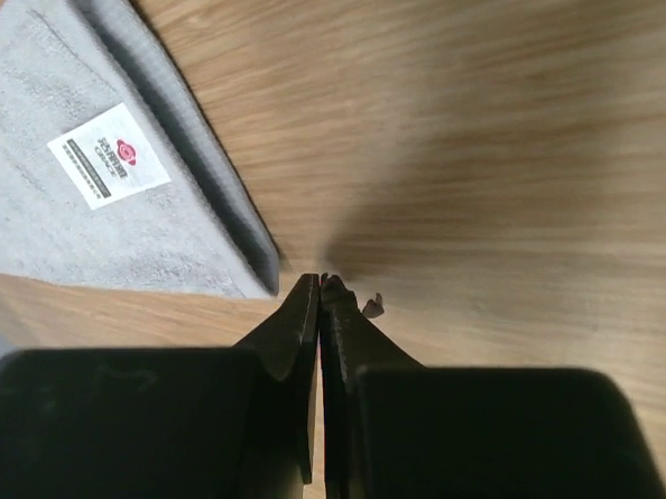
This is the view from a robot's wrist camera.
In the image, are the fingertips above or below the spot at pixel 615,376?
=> In the image, the fingertips are above the spot at pixel 615,376.
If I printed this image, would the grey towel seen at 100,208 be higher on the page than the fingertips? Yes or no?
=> Yes.
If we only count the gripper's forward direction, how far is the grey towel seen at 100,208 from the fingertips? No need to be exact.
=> Counting only the direction the gripper points, the grey towel seen at 100,208 is ahead of the jaw tips by 5 cm.
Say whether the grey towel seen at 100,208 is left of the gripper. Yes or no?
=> yes
